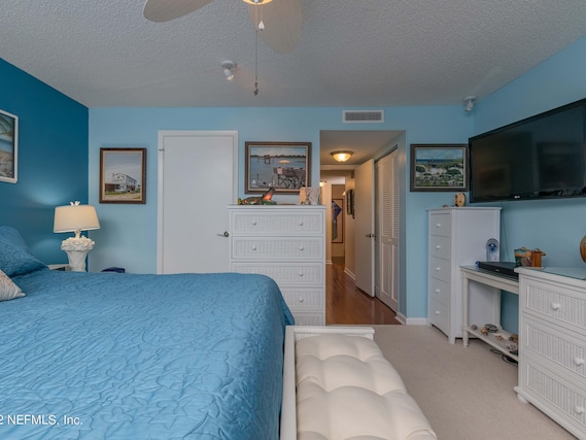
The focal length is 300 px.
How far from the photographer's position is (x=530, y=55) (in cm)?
232

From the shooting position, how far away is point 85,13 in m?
1.88

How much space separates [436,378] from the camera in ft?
7.25

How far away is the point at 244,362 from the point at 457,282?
103 inches

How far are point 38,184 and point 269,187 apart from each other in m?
2.14

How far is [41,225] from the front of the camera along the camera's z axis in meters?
2.82

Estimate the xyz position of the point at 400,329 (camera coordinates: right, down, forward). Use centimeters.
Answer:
(114, 116, 321)

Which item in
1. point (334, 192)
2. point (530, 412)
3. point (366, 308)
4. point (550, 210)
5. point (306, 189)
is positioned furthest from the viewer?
point (334, 192)

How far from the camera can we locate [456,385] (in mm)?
2117

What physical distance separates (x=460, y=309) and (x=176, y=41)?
10.7ft

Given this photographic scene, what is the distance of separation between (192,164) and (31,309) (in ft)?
7.95

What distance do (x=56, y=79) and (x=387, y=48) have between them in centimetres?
291

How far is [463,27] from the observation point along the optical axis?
6.49 feet

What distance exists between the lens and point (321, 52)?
2.28 m

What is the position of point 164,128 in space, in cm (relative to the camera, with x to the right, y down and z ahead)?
(-146, -104, 346)

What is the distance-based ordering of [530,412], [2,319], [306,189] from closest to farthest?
1. [2,319]
2. [530,412]
3. [306,189]

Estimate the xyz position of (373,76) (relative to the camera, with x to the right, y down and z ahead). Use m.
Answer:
(0.71, -1.27, 2.67)

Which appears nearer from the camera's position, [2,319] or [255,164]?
[2,319]

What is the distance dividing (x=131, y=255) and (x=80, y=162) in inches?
45.0

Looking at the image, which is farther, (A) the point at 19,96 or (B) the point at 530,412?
(A) the point at 19,96

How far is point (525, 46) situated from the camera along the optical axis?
86.7 inches

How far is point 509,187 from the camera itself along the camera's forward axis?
2.54 m

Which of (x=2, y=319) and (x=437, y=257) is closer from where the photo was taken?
(x=2, y=319)
